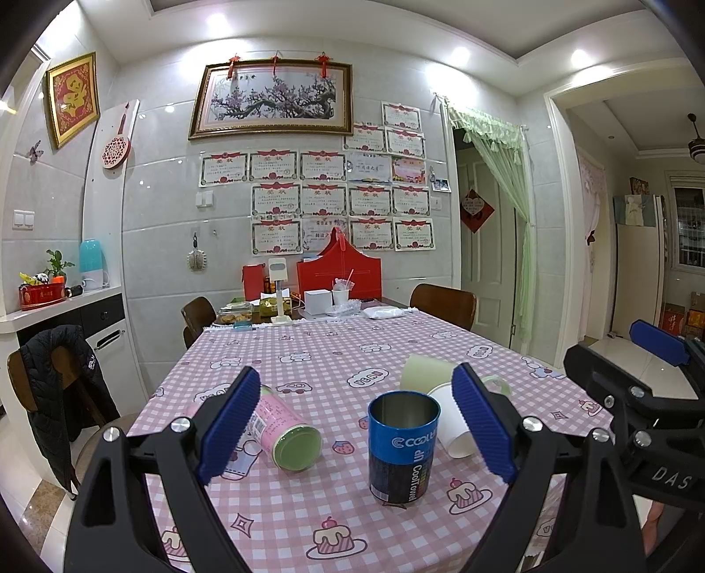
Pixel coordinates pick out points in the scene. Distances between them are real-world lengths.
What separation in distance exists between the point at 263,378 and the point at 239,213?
1083mm

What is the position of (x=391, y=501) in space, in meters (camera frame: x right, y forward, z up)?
(0.037, 0.214, -0.209)

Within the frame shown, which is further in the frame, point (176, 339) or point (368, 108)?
point (368, 108)

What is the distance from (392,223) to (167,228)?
4.266 ft

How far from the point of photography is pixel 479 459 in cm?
26.7

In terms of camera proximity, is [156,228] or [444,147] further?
[444,147]

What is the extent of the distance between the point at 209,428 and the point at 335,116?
5.537ft

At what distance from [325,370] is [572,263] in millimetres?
2120

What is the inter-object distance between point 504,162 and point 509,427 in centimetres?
227.7

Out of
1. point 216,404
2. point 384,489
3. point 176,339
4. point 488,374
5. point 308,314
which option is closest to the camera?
point 216,404

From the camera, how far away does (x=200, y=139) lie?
1.170 meters

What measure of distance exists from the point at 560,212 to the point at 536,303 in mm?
837

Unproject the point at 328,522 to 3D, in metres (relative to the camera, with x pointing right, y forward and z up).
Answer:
(-0.026, 0.196, -0.224)

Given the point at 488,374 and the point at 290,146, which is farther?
the point at 290,146

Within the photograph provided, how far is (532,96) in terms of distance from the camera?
5.044 feet

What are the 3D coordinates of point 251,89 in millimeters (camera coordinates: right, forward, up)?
(-607, 1180, 1212)

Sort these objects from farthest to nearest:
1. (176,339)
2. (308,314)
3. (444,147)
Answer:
1. (444,147)
2. (176,339)
3. (308,314)

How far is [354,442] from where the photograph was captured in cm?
33.1

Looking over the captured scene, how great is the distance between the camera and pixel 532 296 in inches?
79.36

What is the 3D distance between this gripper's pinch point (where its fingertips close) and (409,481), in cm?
16.7

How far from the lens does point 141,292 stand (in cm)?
119.6

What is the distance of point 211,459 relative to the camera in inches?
2.49

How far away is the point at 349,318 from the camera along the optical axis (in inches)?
39.27

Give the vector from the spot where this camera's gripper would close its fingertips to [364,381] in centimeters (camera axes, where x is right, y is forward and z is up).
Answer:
(2.1, 38.3, -13.5)

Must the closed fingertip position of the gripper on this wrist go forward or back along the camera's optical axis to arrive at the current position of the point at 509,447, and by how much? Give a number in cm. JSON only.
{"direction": "back", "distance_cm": 6.7}

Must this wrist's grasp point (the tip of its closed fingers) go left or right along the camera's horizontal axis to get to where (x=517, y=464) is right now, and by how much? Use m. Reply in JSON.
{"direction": "right", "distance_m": 0.049}

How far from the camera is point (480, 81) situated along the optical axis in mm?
1599
